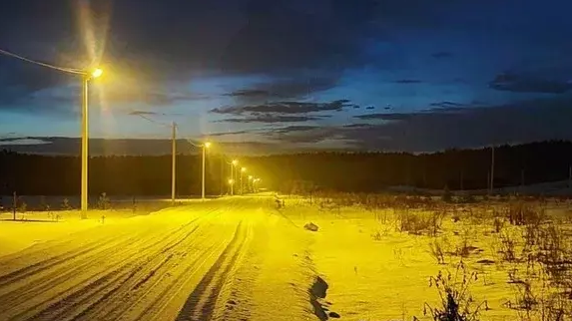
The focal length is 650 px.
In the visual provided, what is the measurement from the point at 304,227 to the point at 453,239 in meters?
8.50

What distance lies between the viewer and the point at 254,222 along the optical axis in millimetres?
28521

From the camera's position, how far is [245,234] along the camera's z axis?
2204 centimetres

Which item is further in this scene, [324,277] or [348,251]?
[348,251]

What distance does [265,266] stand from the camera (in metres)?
14.0

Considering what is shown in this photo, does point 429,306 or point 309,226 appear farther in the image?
point 309,226

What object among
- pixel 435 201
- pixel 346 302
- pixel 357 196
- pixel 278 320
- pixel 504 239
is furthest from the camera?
pixel 357 196

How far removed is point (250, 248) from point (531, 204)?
23230 millimetres

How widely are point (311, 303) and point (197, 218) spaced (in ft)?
69.6

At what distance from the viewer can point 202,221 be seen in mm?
28526

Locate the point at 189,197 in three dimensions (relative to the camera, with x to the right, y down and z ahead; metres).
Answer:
(-11.02, 4.34, 74.79)

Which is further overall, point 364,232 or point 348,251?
point 364,232

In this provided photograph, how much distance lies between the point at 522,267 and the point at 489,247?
3873 mm

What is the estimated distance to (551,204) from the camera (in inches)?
1446

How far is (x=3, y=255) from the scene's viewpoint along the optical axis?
1472 centimetres

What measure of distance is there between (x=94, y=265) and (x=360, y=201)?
119 feet

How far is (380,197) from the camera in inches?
2115

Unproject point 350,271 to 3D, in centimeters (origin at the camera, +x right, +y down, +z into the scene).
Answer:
(142, 242, 1394)

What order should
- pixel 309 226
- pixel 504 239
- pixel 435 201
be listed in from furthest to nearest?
pixel 435 201
pixel 309 226
pixel 504 239

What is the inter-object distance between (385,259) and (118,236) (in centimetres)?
884

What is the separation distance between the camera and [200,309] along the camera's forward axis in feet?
29.4

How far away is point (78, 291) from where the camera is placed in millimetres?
10257

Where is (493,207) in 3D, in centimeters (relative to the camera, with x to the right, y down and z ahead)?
(1128, 259, 3449)
